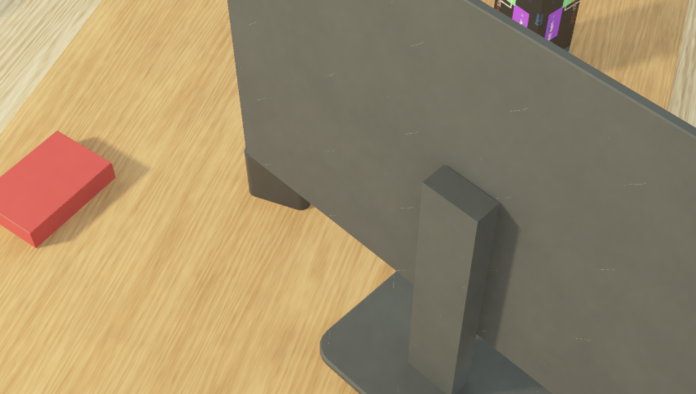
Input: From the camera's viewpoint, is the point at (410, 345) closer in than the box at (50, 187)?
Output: yes
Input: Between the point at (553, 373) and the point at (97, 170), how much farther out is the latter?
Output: 0.272m
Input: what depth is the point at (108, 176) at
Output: 1.130m
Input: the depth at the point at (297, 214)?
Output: 1.108m
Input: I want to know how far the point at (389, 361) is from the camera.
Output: 0.979m
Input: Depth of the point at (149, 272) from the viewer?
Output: 1.060m
